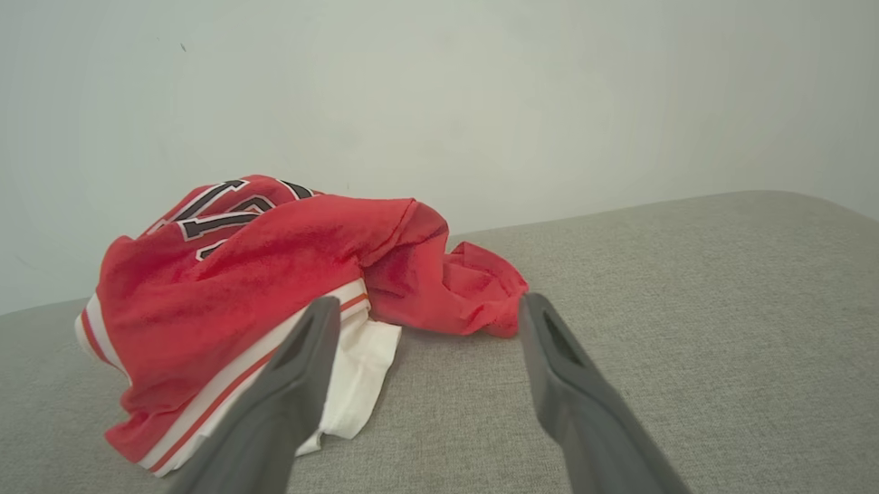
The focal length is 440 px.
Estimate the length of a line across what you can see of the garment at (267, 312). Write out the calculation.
Physical size ≈ 26.9 cm
Edges: (86, 349), (509, 263)
Apparent size = √((509 - 86)² + (349 - 263)²) = 432 px
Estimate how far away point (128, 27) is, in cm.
53.2
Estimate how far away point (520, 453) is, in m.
0.22
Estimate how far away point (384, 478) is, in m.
0.22
